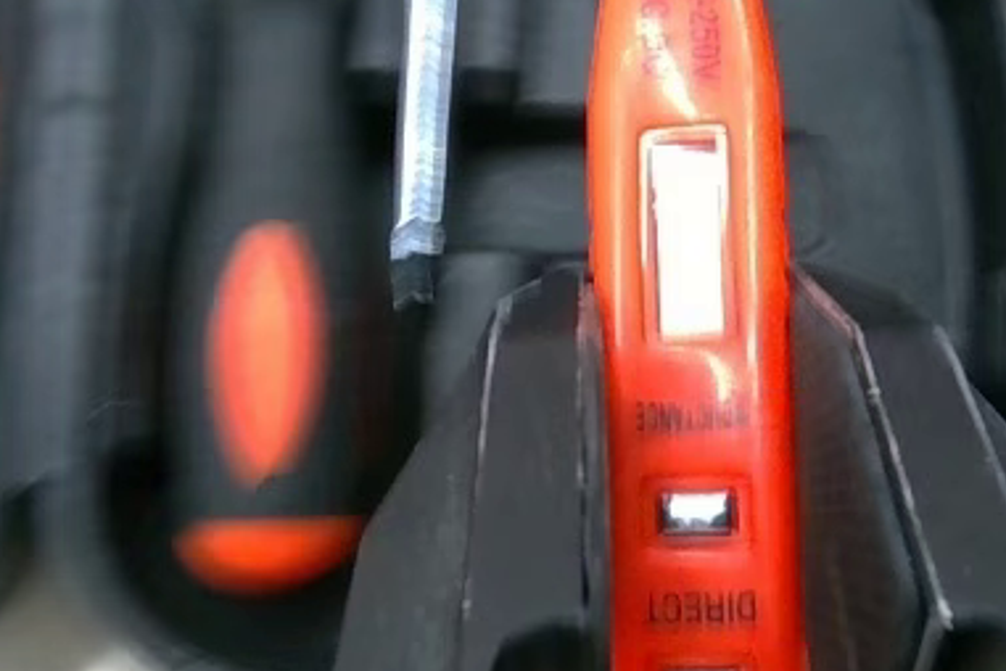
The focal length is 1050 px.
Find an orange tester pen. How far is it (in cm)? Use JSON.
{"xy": [690, 320], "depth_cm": 8.6}
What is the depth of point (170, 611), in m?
0.140
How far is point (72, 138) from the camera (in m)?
0.151
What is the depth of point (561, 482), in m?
0.065
